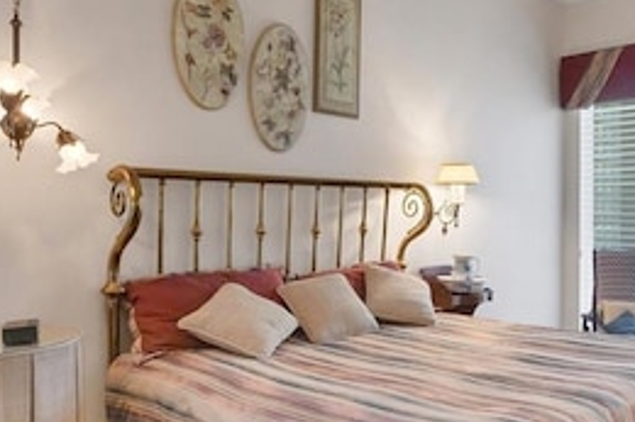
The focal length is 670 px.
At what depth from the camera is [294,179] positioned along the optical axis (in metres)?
3.59

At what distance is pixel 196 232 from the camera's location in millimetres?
3266

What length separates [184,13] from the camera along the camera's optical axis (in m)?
3.22

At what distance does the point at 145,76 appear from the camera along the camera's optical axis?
3.14 metres

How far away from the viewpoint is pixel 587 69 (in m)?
5.01

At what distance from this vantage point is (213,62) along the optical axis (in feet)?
10.9

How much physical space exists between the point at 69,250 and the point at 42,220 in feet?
0.52

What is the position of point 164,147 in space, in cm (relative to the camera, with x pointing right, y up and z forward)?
(-66, 29, 320)

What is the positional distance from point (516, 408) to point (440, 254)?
2.50 m

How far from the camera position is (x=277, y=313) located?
2.91 metres

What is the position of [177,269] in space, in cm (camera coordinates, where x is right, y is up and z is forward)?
(-61, -27, 324)

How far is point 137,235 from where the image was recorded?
3135 millimetres

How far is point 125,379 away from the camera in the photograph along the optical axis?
272cm

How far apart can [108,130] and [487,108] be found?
2713 mm

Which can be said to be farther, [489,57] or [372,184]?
[489,57]

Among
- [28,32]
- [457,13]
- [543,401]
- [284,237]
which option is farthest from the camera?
[457,13]

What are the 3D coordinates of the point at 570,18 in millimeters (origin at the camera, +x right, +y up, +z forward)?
(2116, 1613, 5275)

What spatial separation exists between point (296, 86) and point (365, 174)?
70 centimetres

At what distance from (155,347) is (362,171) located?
5.44 ft

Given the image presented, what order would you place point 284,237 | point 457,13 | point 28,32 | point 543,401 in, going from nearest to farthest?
point 543,401 < point 28,32 < point 284,237 < point 457,13

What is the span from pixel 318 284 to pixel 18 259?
1222 millimetres

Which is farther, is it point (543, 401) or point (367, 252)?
point (367, 252)

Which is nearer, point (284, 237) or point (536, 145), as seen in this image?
point (284, 237)
